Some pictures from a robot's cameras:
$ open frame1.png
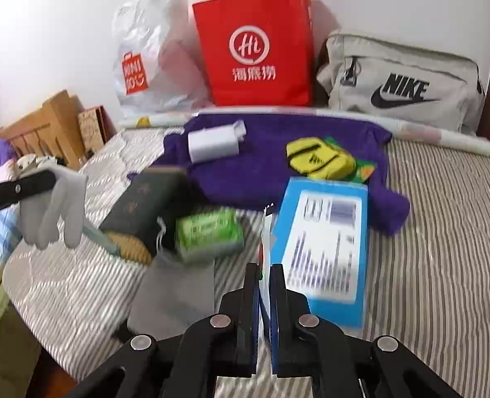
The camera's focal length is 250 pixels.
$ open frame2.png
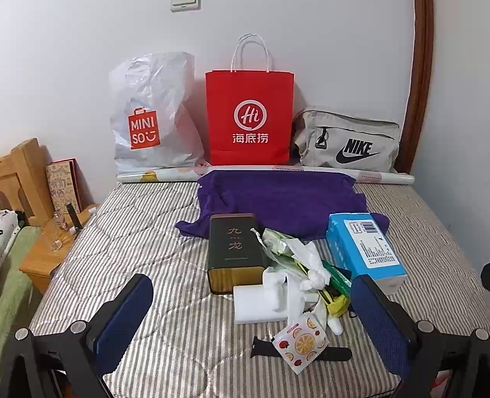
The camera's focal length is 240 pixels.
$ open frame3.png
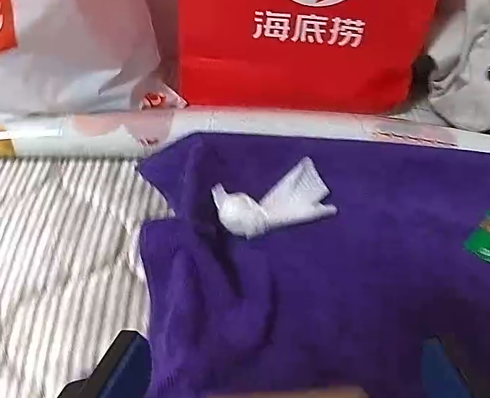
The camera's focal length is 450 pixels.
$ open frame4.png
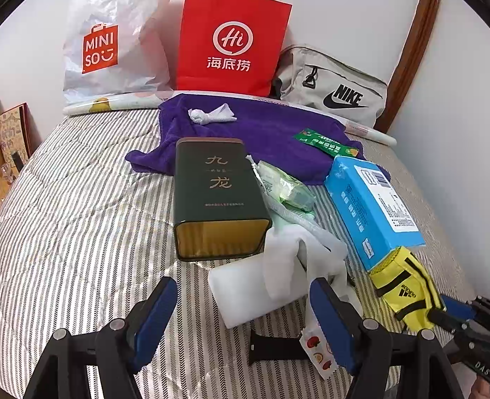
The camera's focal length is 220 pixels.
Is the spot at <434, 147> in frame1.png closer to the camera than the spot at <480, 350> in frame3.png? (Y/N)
N
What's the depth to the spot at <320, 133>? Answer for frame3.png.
Roughly 0.354 m
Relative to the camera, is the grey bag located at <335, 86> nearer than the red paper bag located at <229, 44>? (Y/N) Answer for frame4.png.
N
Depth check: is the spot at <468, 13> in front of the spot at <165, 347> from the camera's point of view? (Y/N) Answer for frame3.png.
N
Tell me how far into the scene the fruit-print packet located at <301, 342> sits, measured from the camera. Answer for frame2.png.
Roughly 0.249 m
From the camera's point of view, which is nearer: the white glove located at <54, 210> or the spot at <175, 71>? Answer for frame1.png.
The white glove located at <54, 210>
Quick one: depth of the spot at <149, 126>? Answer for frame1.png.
Roughly 0.591 m
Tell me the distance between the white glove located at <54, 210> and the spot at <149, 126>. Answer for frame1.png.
Roughly 0.459 m
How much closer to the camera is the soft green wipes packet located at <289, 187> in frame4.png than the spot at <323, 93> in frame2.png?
0.471 m
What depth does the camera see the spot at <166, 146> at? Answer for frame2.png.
Roughly 0.570 m
